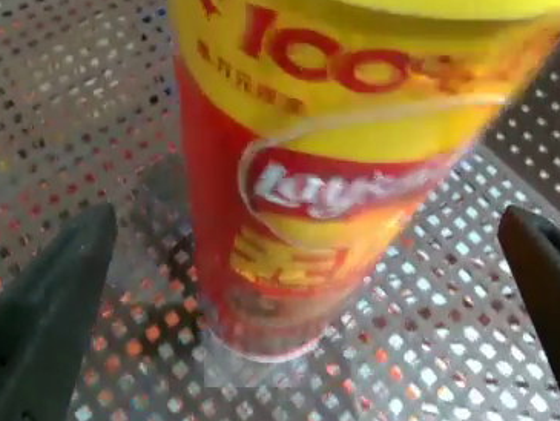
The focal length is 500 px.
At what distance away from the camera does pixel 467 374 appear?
24.5 centimetres

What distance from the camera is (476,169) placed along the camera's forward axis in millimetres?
294

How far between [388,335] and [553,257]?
0.157 meters

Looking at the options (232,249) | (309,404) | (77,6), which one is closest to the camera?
(232,249)

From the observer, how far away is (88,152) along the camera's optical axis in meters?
0.271

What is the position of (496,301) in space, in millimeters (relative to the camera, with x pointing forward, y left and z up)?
(263, -114, -48)

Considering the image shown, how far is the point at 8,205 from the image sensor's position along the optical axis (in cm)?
25.4

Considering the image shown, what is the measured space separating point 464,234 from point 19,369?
0.248m

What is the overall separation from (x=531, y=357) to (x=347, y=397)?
3.87 inches

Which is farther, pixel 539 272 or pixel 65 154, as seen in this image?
pixel 65 154

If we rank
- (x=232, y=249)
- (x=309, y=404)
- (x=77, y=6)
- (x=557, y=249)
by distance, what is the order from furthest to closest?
(x=77, y=6) > (x=309, y=404) > (x=232, y=249) > (x=557, y=249)

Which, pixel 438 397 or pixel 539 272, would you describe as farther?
pixel 438 397

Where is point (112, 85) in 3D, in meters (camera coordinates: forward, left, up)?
(0.291, 0.096, 0.072)

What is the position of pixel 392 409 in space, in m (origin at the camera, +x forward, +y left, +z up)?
(0.233, -0.053, -0.094)

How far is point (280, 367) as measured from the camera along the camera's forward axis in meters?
0.234

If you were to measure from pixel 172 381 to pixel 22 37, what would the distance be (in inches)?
8.48

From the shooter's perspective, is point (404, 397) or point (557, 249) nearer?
point (557, 249)

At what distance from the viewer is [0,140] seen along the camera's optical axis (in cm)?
26.8

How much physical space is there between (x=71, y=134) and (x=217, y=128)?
0.684ft

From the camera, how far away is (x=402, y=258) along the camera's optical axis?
10.46 inches

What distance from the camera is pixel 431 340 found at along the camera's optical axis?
250 mm

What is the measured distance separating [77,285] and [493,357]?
0.722 ft

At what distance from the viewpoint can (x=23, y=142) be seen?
0.269m
